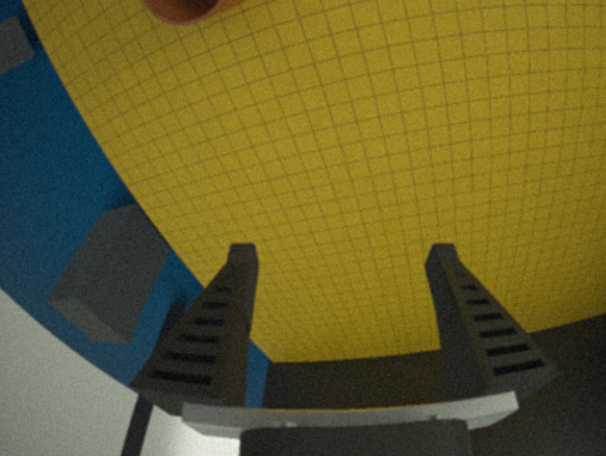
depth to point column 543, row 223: 37.3 centimeters
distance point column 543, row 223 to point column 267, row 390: 63.2 centimeters
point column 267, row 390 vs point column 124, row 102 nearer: point column 124, row 102
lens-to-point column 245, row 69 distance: 29.5 centimeters
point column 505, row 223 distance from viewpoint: 38.3 centimeters
